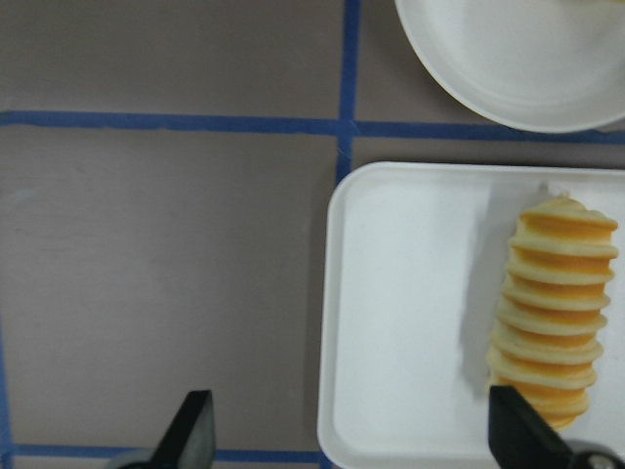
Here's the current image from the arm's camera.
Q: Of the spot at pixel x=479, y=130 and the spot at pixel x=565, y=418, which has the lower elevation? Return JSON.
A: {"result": "spot at pixel x=479, y=130"}
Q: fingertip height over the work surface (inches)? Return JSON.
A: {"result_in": 5.9}
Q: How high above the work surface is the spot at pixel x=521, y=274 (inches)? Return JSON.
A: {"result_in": 1.4}
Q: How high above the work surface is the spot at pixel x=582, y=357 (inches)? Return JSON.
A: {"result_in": 1.8}
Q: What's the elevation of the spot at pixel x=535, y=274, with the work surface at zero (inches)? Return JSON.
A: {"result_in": 1.6}
